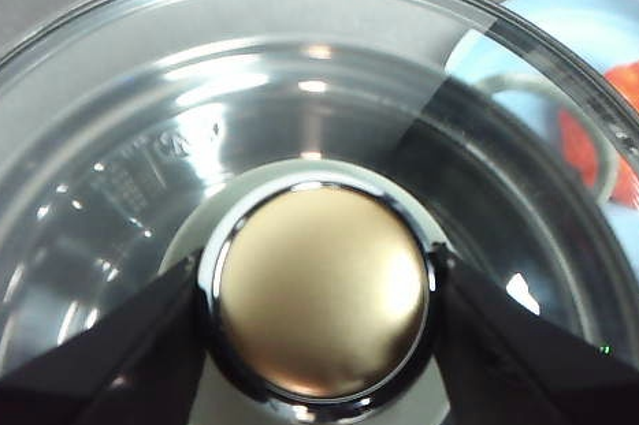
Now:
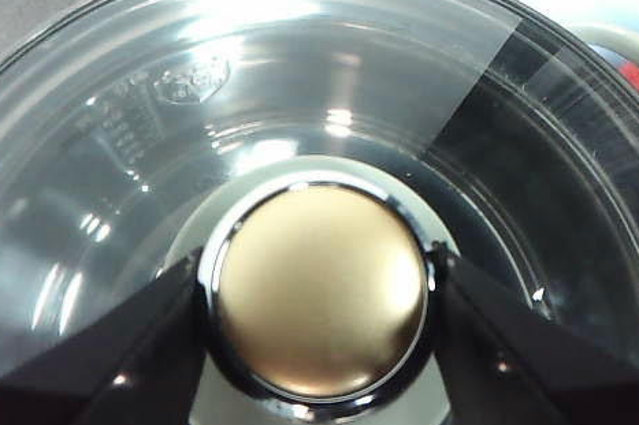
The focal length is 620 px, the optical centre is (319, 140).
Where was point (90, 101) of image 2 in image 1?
[101, 165]
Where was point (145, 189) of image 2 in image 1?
[148, 234]
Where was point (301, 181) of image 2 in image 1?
moved
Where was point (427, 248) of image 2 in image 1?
on the gripper
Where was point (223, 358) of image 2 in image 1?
on the gripper
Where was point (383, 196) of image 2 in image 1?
moved
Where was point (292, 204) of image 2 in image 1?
moved
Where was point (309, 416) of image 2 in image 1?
moved
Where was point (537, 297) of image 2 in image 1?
hidden
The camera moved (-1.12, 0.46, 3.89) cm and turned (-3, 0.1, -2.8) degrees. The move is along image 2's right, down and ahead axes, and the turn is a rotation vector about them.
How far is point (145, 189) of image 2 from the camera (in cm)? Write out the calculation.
Same point in image 1: (148, 234)
Lens distortion: small
Without the rotation = (148, 234) rotated by (3, -0.1, 2.8) degrees = (144, 193)
Parallax in y = 193 - 189 = 4 px, too small to triangulate
Depth ≈ 23.3 cm
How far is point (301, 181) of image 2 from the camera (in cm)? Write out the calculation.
Same point in image 1: it moved, so can't triangulate
Depth ≈ 11.8 cm
